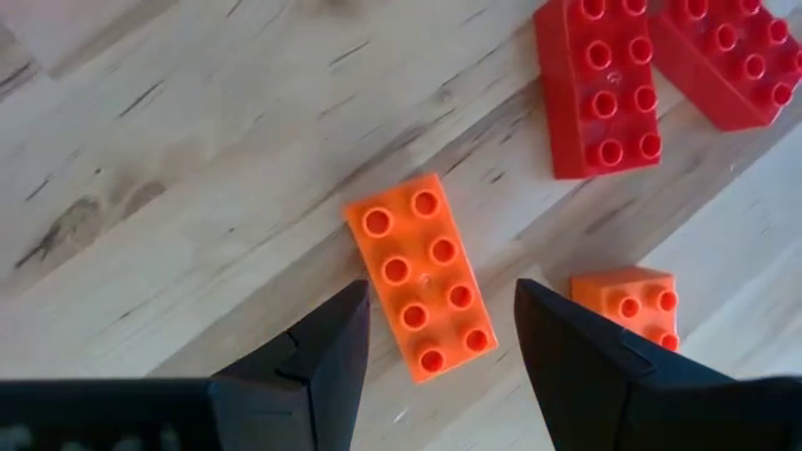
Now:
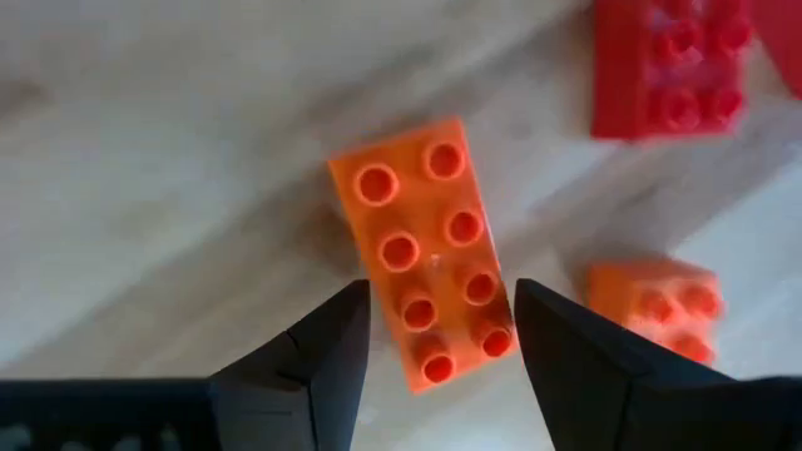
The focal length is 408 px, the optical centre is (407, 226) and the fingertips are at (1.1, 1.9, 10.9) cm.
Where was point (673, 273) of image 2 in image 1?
[638, 278]
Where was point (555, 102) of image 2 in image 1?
[524, 154]
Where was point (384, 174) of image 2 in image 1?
[383, 215]
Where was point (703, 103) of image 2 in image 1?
[628, 146]
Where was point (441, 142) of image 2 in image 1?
[423, 190]
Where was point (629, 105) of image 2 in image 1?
[574, 153]
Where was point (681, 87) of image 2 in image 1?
[609, 137]
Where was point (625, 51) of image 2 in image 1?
[565, 116]
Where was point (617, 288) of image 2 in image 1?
[592, 292]
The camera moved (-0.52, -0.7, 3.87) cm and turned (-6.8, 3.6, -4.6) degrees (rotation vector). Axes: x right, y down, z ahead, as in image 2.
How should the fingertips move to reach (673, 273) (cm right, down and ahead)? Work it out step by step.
Same point in image 1: (638, 278)
Lens distortion: small
With the camera's turn undone = (638, 278) rotated by (6.8, -3.6, 4.6) degrees = (600, 245)
Shift in x = 600 - 673 = -73 px
Pixels from centre = 600 - 407 = 193 px
Depth = (focal length * move right - pixels from centre * move ahead) / shift = (408 * (-0.52) - 193 * 3.87) / (-73) = (-212.16 - 746.91) / (-73) = -959.07 / (-73) = 13.1 cm
Right of the camera = (x - centre x) * depth / focal length = (673 - 407) * 13.1 / 408 = 8.5 cm
Down from the camera = (y - centre y) * depth / focal length = (273 - 226) * 13.1 / 408 = 1.5 cm
Offset = (right, down, depth) - fingertips = (8.5, 1.5, 13.1) - (1.1, 1.9, 10.9) = (7.4, -0.4, 2.2) cm
Between the fingers? no
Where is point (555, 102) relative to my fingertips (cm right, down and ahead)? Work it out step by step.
Same point in image 1: (524, 154)
Lens distortion: small
With the camera's turn undone = (524, 154) rotated by (6.8, -3.6, 4.6) degrees = (507, 113)
Shift in x = 507 - 555 = -48 px
Pixels from centre = 507 - 407 = 100 px
Depth = (focal length * move right - pixels from centre * move ahead) / shift = (408 * (-0.52) - 100 * 3.87) / (-48) = (-212.16 - 387) / (-48) = -599.16 / (-48) = 12.5 cm
Right of the camera = (x - centre x) * depth / focal length = (555 - 407) * 12.5 / 408 = 4.5 cm
Down from the camera = (y - centre y) * depth / focal length = (102 - 226) * 12.5 / 408 = -3.8 cm
Offset = (right, down, depth) - fingertips = (4.5, -3.8, 12.5) - (1.1, 1.9, 10.9) = (3.4, -5.7, 1.6) cm
Between the fingers? no
